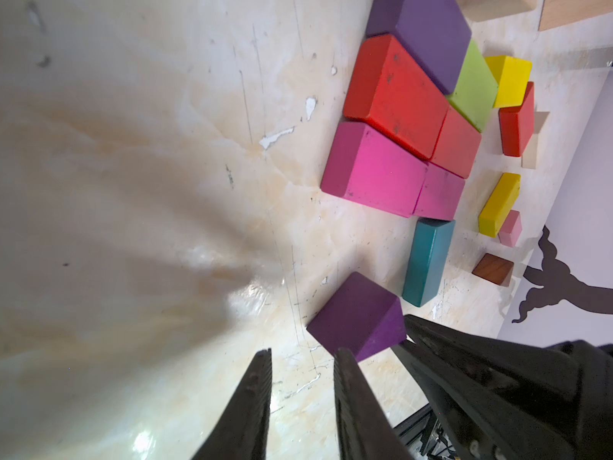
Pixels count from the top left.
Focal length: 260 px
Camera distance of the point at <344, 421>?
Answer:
8.1 centimeters.
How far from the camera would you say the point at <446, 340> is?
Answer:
15.3 centimeters.
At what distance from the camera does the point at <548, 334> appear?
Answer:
64.5 centimeters.
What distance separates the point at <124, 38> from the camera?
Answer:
5.8 centimeters.
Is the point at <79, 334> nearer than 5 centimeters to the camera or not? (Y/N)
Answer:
N.
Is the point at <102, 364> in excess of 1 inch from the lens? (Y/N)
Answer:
Y.
